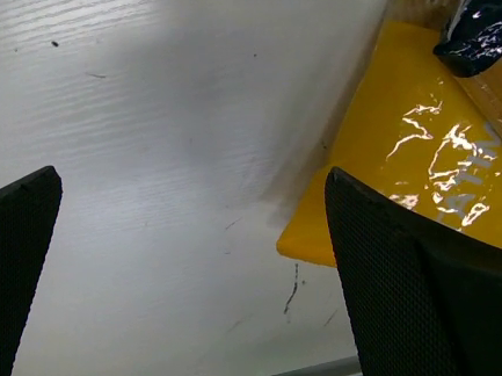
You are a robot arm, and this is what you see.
**Which way, and how far, should the hand shift sideways to be centered on the yellow-orange bag located at (x=428, y=178)? Tell me briefly.**
Approximately 12.3cm to the right.

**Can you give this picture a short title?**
Glossy yellow package beside the gripper

**I'd like the distance from the camera to the yellow-orange bag located at (x=428, y=178). Answer in a sentence.**
It's 24.1cm away.

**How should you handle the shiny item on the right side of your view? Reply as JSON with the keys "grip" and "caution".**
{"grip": "pinch an edge or a fold gently between both fingers", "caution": "the glossy surface may be slippery and could crumple, so avoid squeezing hard"}

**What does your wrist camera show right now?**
Two dark gripper fingers reach over a pale, scuffed surface, with a glossy yellow-orange package and a shiny dark item at the right.

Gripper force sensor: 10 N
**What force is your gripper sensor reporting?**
10 N

